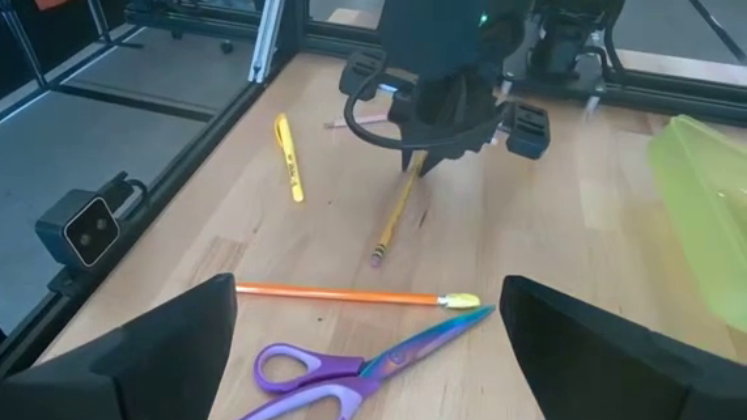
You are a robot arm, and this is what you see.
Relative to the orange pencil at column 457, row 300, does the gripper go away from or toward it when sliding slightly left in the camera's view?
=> Away from.
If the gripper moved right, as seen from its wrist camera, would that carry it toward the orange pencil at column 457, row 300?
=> Yes.
